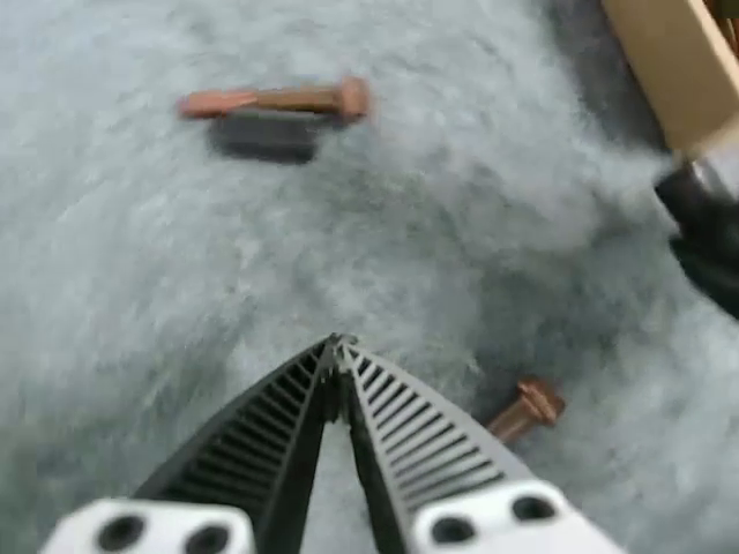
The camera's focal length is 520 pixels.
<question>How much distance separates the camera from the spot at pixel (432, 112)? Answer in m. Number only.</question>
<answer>0.22</answer>
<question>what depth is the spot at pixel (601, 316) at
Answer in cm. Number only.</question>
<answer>19</answer>
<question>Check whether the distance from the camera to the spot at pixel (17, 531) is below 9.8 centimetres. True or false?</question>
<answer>false</answer>
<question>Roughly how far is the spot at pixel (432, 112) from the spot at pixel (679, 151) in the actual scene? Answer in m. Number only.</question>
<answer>0.10</answer>
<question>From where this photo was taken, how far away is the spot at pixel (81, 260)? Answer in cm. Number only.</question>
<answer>20</answer>
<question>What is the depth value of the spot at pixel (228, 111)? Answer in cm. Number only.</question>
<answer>21</answer>
